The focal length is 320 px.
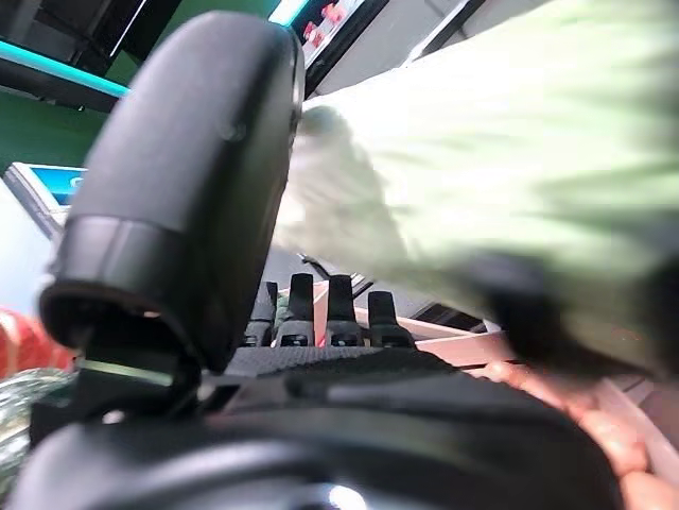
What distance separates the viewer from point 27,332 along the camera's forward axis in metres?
0.358

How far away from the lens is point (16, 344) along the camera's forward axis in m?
0.343

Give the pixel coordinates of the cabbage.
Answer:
[499, 171]

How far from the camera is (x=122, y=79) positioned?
2.807 m

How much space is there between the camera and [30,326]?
367 millimetres

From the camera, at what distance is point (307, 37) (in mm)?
2095
